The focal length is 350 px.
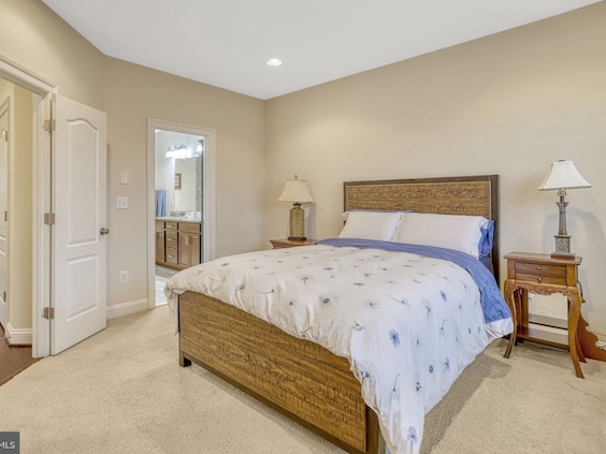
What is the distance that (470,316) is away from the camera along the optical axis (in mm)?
2090

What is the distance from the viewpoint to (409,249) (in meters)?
2.74

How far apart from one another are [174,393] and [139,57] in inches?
122

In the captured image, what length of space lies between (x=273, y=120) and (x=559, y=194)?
336cm

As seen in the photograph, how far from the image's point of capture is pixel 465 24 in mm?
2867

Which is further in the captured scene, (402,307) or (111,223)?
(111,223)

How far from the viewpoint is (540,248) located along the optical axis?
2.87m

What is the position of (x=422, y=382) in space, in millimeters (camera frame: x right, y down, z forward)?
(507, 662, 1518)

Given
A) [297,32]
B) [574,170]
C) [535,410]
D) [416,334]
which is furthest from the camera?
[297,32]

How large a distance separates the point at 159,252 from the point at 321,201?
11.4 ft

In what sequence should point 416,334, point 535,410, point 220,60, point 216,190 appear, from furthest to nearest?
point 216,190 > point 220,60 > point 535,410 > point 416,334

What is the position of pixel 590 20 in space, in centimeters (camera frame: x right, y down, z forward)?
(208, -150, 264)

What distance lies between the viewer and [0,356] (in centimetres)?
255

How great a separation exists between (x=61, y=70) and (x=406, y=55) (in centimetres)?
303

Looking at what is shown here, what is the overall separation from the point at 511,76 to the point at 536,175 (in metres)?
0.85

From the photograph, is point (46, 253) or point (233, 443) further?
point (46, 253)

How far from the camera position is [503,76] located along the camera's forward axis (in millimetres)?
3018

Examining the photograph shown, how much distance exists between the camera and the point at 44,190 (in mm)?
2549

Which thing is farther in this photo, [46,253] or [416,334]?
[46,253]

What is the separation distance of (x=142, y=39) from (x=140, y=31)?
138mm

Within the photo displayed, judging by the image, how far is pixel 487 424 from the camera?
1.85 m

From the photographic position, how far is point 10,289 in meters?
2.79

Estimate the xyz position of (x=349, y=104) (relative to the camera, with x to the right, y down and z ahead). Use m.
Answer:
(0.53, -1.39, 4.02)
